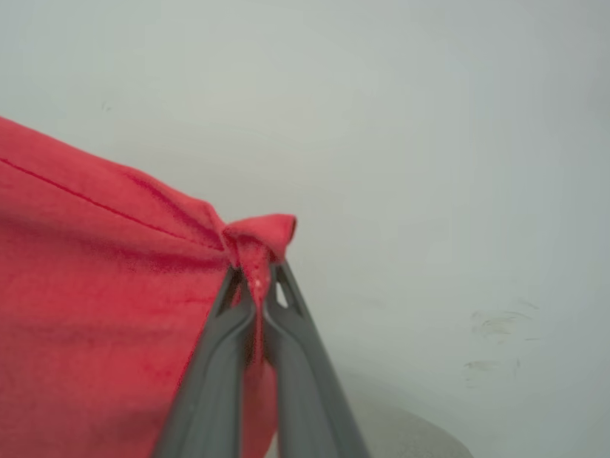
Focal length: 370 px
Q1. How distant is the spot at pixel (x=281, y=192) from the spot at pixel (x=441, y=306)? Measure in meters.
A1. 0.328 meters.

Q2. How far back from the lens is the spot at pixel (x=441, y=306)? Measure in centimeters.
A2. 63.3 centimeters.

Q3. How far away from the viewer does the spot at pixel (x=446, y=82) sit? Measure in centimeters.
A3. 51.1 centimeters.

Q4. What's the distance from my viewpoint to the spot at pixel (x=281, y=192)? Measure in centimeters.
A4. 59.6 centimeters.

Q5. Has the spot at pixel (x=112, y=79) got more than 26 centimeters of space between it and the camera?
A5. Yes.

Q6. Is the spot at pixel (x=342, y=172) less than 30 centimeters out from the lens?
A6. No.

